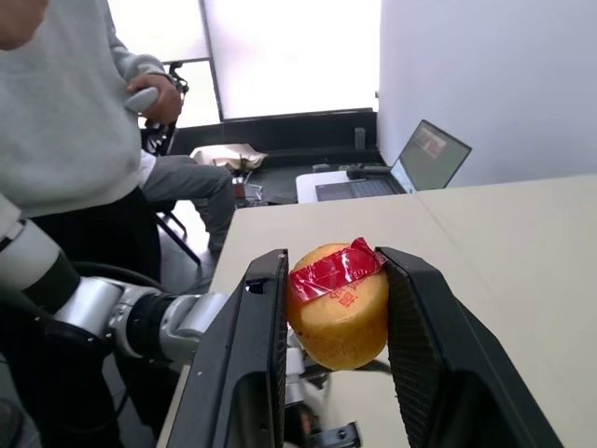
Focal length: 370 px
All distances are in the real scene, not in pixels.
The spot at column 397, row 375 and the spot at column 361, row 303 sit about 2 centimetres from each other.
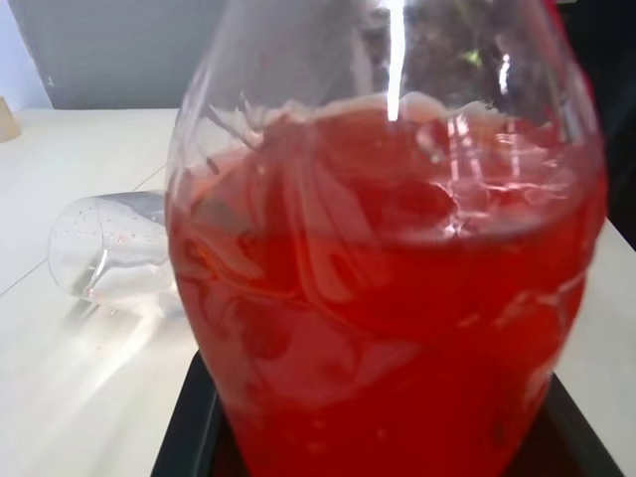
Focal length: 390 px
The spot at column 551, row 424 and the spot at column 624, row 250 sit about 23 centimetres from each other.
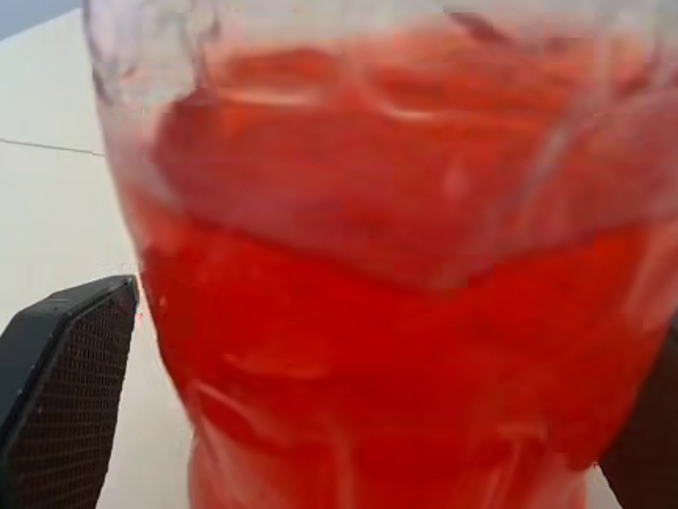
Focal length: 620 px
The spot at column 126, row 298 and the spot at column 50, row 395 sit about 3 centimetres from each other.
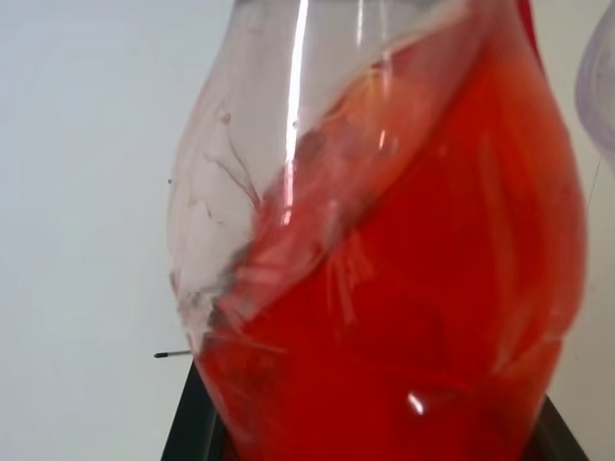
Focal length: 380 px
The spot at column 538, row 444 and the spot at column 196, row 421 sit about 6 centimetres from each other.
